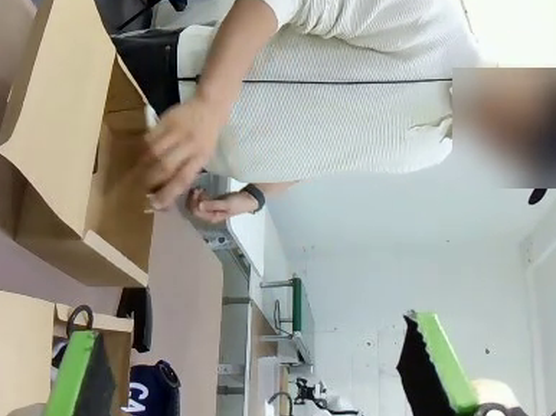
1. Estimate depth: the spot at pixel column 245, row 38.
77.0 cm.
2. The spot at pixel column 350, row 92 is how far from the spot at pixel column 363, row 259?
321.9 cm.
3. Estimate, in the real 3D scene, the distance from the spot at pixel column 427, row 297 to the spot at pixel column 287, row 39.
325.6 cm.
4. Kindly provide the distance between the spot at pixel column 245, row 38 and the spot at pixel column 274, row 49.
12.7 cm.
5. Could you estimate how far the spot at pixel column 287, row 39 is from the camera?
88.3 cm.
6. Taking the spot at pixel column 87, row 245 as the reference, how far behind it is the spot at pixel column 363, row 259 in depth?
350.2 cm.
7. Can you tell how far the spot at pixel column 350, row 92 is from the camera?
89.8 cm.
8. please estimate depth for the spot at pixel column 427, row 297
379.1 cm.
